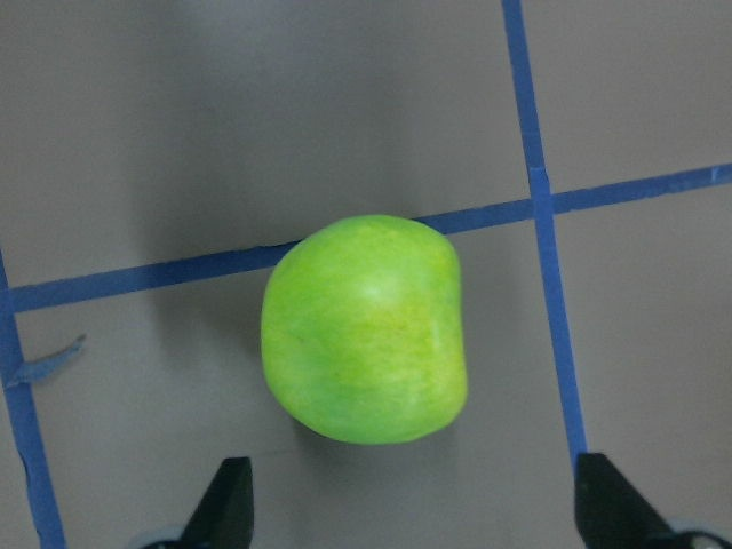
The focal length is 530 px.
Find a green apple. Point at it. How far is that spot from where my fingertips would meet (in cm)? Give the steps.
Where the fingertips would meet: pixel (410, 466), depth ≈ 16.0 cm
Green apple: pixel (364, 359), depth ≈ 16.2 cm
Forward = object depth − fingertip depth = 16.2 − 16.0 = 0.2 cm
Right of the fingertips ≈ -1.4 cm
Down from the fingertips ≈ -3.2 cm
Straight-line distance = √(forward² + right² + down²) = √(0.2² + (-1.4)² + (-3.2)²) = 3.5 cm
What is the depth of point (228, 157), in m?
0.227
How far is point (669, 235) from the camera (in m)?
0.270
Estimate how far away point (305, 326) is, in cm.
16.6
